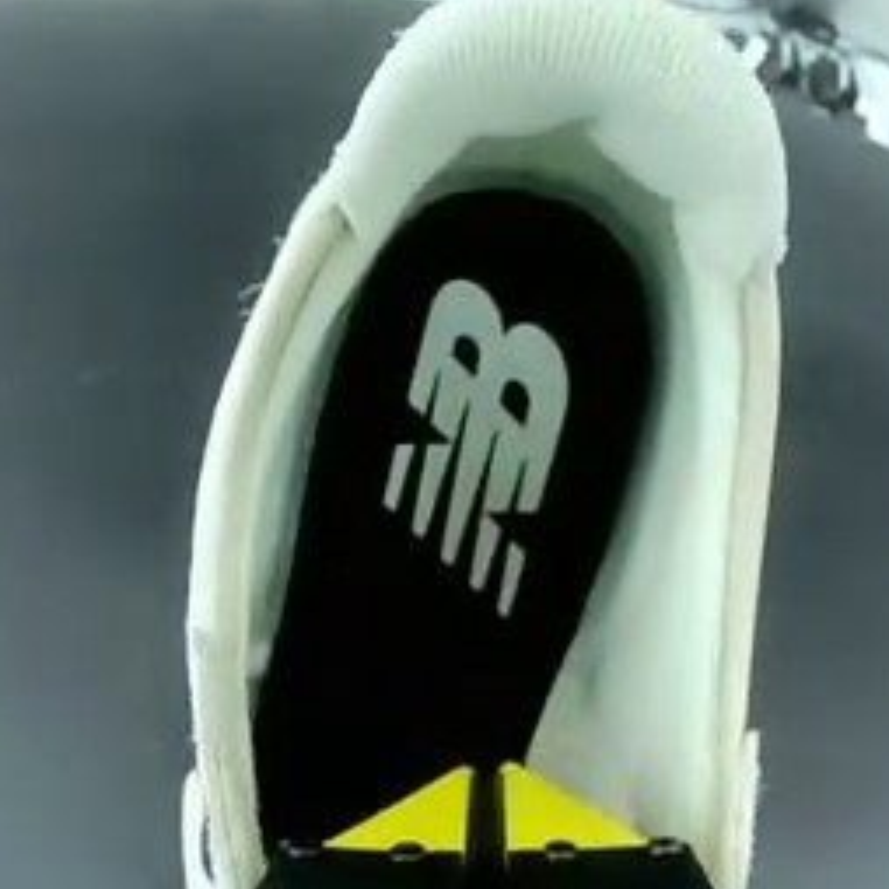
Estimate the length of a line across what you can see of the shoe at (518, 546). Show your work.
Actual size ≈ 7.5 cm
Edge pixels: (197, 523), (756, 563)
Size in pixels = √((756 − 197)² + (563 − 523)²) = 560 px
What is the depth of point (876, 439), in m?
0.187
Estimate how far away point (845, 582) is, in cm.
19.0
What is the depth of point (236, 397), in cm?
8.9
